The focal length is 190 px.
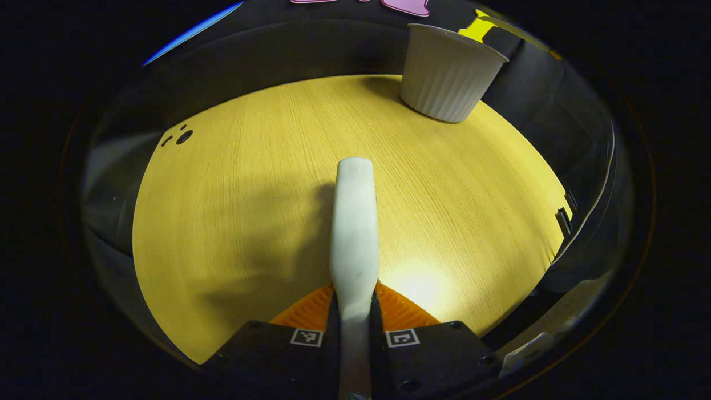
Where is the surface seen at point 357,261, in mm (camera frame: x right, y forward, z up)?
(1, 110, -44)

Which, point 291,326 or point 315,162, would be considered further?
point 315,162

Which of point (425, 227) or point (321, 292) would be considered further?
point (425, 227)

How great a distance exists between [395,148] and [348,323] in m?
0.25

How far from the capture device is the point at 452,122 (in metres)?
0.32

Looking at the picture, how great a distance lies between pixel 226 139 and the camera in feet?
0.80

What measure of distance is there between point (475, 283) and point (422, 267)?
85 millimetres

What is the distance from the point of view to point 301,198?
20.7 centimetres

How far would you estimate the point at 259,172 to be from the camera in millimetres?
218

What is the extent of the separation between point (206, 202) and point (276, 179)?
0.362 feet

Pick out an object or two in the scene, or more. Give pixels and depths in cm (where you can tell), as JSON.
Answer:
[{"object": "wooden desk", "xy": [227, 182], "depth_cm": 20.6}, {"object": "bin", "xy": [449, 73]}, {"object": "small broom", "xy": [354, 222], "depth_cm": 12.3}]

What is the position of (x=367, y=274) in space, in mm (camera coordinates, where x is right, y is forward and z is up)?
(8, 107, -53)

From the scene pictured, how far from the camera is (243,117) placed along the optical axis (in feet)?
0.90

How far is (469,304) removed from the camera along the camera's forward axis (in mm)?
158

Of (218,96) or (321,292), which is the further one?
(218,96)

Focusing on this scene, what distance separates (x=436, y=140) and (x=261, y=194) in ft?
0.95

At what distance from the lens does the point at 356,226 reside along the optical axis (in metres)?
0.12

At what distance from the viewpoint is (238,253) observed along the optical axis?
0.551 ft
